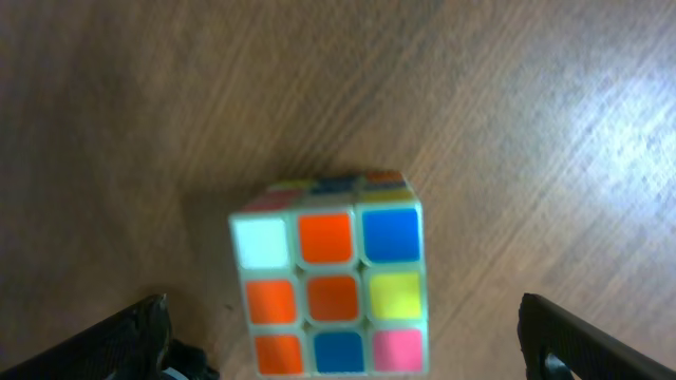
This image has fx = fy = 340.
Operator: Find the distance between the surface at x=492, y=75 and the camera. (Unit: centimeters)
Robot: The surface at x=492, y=75 has a depth from the camera of 13.7 cm.
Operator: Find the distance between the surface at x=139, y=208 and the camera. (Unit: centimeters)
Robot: The surface at x=139, y=208 has a depth from the camera of 16.2 cm.
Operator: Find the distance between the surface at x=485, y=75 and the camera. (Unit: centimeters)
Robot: The surface at x=485, y=75 has a depth from the camera of 13.8 cm.
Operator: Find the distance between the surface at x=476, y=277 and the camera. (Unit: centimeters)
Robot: The surface at x=476, y=277 has a depth from the camera of 15.6 cm.
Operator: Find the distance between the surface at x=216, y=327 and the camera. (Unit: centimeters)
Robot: The surface at x=216, y=327 has a depth from the camera of 17.3 cm.
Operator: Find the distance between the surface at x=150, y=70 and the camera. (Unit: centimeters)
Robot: The surface at x=150, y=70 has a depth from the camera of 14.8 cm.
